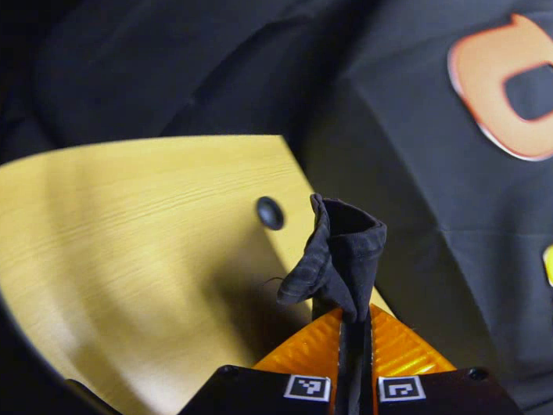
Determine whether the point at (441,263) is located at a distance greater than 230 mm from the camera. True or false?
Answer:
True
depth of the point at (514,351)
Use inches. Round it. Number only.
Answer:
12
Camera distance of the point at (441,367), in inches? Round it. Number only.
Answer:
2
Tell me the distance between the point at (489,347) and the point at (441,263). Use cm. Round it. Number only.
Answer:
31
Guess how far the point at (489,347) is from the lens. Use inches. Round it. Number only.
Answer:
13
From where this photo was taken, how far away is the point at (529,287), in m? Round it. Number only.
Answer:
0.26
